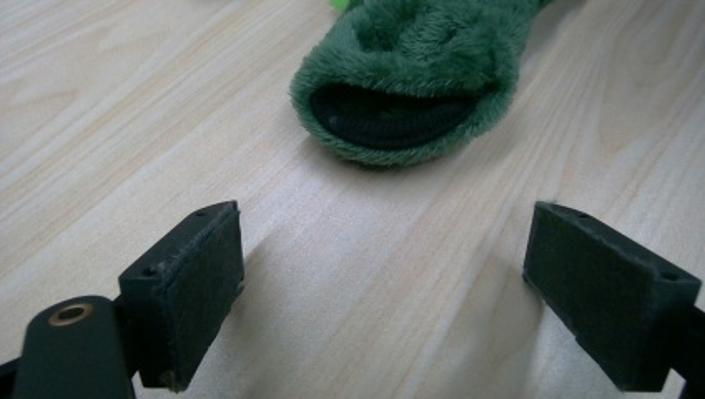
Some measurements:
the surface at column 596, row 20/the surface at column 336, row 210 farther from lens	surface at column 596, row 20
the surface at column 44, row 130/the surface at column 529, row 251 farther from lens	surface at column 44, row 130
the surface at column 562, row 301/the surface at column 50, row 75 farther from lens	surface at column 50, row 75
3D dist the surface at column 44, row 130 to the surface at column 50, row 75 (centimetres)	2.8
